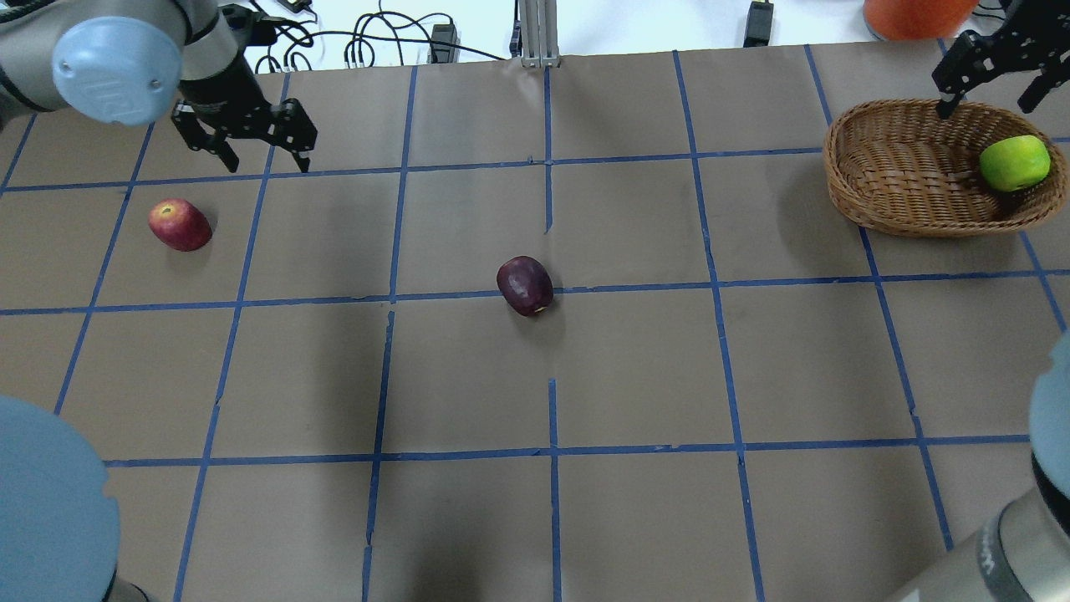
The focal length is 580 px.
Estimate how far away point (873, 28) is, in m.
1.156
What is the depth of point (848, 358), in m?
0.820
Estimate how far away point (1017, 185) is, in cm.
86.3
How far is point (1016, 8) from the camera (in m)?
0.568
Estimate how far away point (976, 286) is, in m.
0.852
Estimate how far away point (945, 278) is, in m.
0.861
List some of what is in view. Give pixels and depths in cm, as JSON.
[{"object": "orange round object", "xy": [895, 20], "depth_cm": 110.2}, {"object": "aluminium frame post", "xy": [537, 18], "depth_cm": 97.3}]
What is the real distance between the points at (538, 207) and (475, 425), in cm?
36.3
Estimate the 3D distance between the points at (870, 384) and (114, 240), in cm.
119.2
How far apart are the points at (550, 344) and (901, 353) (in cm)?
49.2
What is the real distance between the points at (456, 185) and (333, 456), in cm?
46.5
